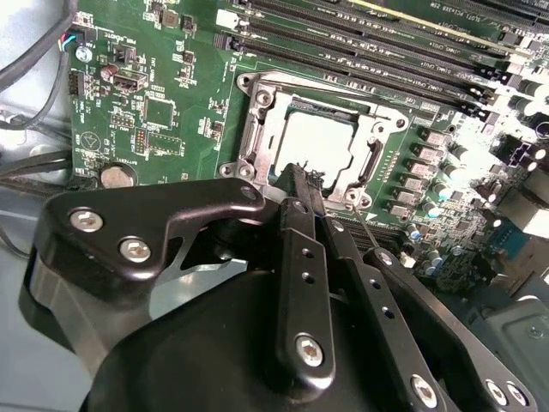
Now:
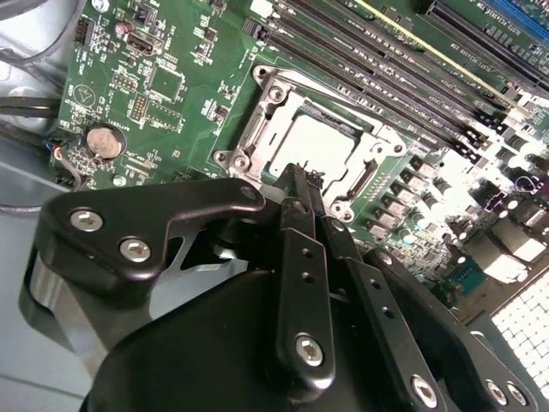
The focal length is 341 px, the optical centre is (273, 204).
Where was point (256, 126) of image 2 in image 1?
[252, 133]
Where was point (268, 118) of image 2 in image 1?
[261, 123]
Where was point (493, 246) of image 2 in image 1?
[528, 203]
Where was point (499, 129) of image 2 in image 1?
[504, 78]
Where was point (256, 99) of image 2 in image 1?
[246, 108]
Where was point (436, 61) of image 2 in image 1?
[415, 26]
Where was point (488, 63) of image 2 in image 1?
[476, 12]
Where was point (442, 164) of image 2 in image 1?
[452, 128]
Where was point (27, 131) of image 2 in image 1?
[51, 184]
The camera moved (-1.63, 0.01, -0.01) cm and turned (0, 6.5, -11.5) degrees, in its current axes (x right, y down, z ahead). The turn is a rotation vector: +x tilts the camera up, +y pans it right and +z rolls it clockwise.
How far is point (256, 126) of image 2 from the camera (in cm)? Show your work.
Same point in image 1: (252, 133)
Lens distortion: small
With the camera's turn undone = (252, 133) rotated by (0, -6.5, 11.5) degrees = (228, 126)
Disparity in x = 228 - 256 = -28 px
Pixels from centre = 228 - 273 = -45 px
Depth = (focal length * move right - pixels from centre * move ahead) / disparity = (341 * (-1.63) - (-45) * (-0.01)) / (-28) = (-555.83 - 0.45) / (-28) = -556.28 / (-28) = 19.9 cm
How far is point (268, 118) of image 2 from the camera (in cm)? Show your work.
Same point in image 1: (261, 123)
Lens distortion: small
With the camera's turn undone = (261, 123) rotated by (0, -6.5, 11.5) degrees = (239, 118)
Disparity in x = 239 - 268 = -29 px
Pixels from centre = 239 - 273 = -34 px
Depth = (focal length * move right - pixels from centre * move ahead) / disparity = (341 * (-1.63) - (-34) * (-0.01)) / (-29) = (-555.83 - 0.34) / (-29) = -556.17 / (-29) = 19.2 cm
